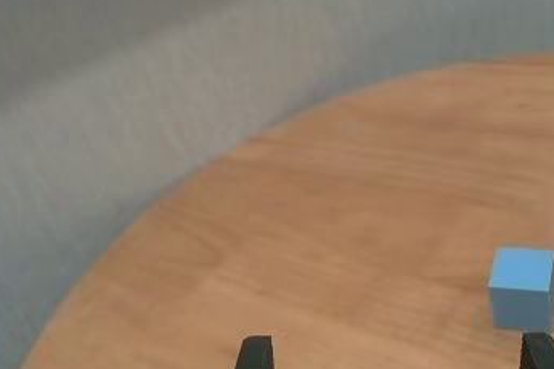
I'd like to know the width of the blue block at (519, 286).
1: 10 cm
2: 3 cm
3: 6 cm
4: 19 cm
2: 3 cm
What's the depth of the blue block at (519, 286) in this frame?
1: 30 cm
2: 19 cm
3: 12 cm
4: 49 cm
1: 30 cm
